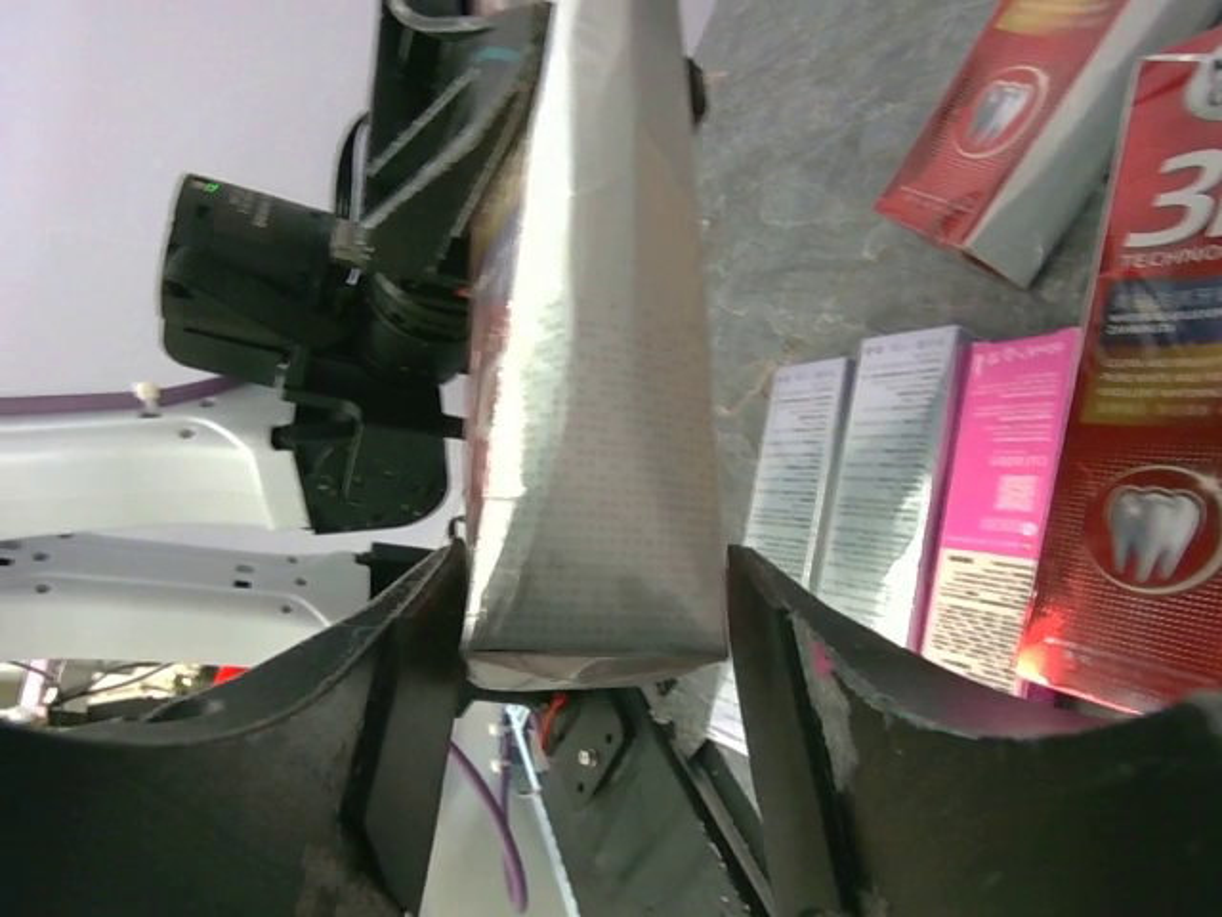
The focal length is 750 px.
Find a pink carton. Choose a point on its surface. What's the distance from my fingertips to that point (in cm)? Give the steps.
Where the fingertips would meet: at (598, 564), depth ≈ 14.9 cm
Pink carton: at (1020, 381), depth ≈ 24.4 cm
Forward = object depth - fingertip depth = 24.4 - 14.9 = 9.5 cm
Right of the fingertips ≈ 13.8 cm
Down from the fingertips ≈ -4.7 cm
Total distance = √(forward² + right² + down²) = √(9.5² + 13.8² + (-4.7)²) = 17.4 cm
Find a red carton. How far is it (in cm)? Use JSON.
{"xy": [1121, 635], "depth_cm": 19.3}
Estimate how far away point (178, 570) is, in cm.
38.3
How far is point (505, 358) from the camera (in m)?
0.121
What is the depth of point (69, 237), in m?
0.564
